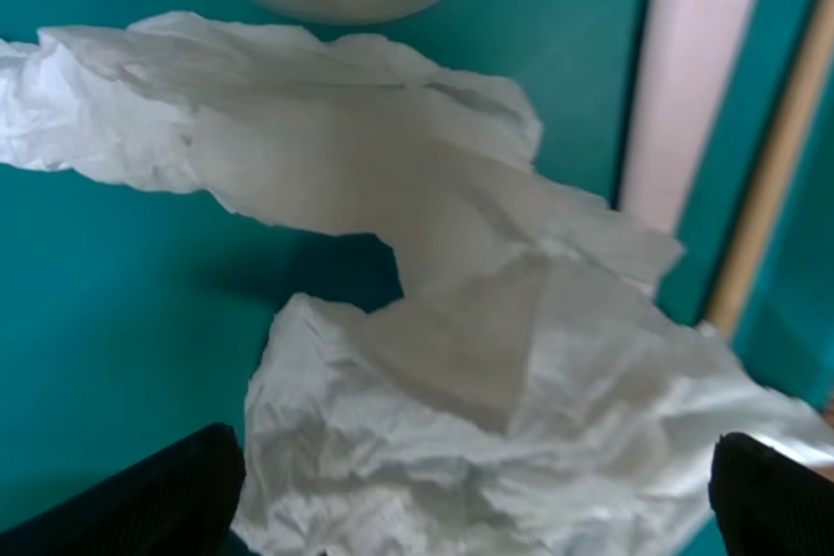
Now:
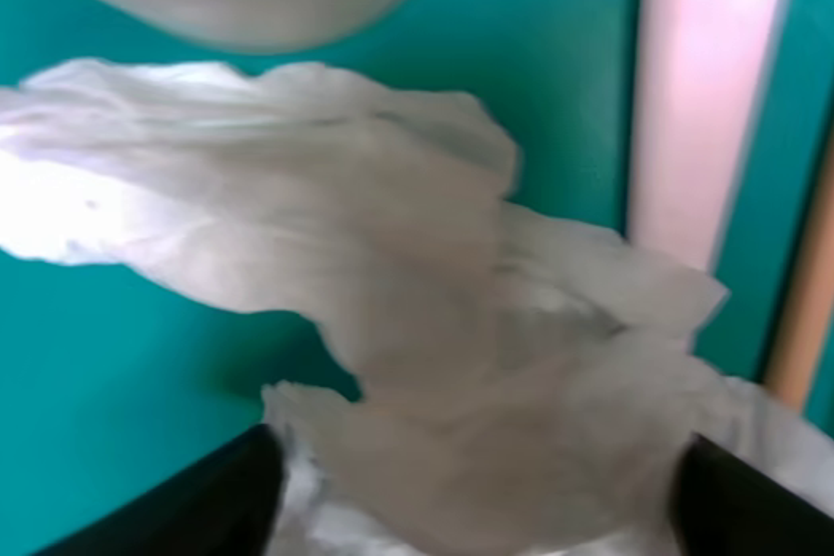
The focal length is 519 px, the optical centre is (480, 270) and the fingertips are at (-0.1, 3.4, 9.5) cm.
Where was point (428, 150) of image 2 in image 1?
[472, 118]
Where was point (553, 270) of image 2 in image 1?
[559, 224]
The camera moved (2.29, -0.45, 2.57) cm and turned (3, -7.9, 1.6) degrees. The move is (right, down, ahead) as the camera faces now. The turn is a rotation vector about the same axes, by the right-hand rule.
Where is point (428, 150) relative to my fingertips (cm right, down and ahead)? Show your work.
In image 1: (472, 118)
Lens distortion: small
Corrected for the turn = (472, 118) rotated by (-3, 7.9, -1.6) degrees = (540, 145)
Shift in x = 540 − 428 = 112 px
Pixels from centre = 540 − 480 = 60 px
Depth = (focal length × move right − pixels from centre × move ahead) ÷ shift = (519 × 2.29 − 60 × 2.57) ÷ 112 = (1188.51 − 154.2) ÷ 112 = 1034.31 ÷ 112 = 9.2 cm
Right of the camera = (x − centre x) × depth ÷ focal length = (428 − 480) × 9.2 ÷ 519 = -0.9 cm
Down from the camera = (y − centre y) × depth ÷ focal length = (150 − 270) × 9.2 ÷ 519 = -2.1 cm
Offset = (right, down, depth) − fingertips = (-0.9, -2.1, 9.2) − (-0.1, 3.4, 9.5) = (-0.8, -5.5, -0.3) cm
Between the fingers? no
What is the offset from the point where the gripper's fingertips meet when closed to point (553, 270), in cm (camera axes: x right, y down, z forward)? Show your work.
In image 1: (559, 224)
Lens distortion: small
Corrected for the turn = (559, 224) rotated by (-3, 7.9, -1.6) degrees = (633, 247)
Shift in x = 633 − 553 = 80 px
Pixels from centre = 633 − 480 = 153 px
Depth = (focal length × move right − pixels from centre × move ahead) ÷ shift = (519 × 2.29 − 153 × 2.57) ÷ 80 = (1188.51 − 393.21) ÷ 80 = 795.3 ÷ 80 = 9.9 cm
Right of the camera = (x − centre x) × depth ÷ focal length = (553 − 480) × 9.9 ÷ 519 = 1.4 cm
Down from the camera = (y − centre y) × depth ÷ focal length = (270 − 270) × 9.9 ÷ 519 = 0.0 cm
Offset = (right, down, depth) − fingertips = (1.4, 0.0, 9.9) − (-0.1, 3.4, 9.5) = (1.5, -3.4, 0.4) cm
Between the fingers? no
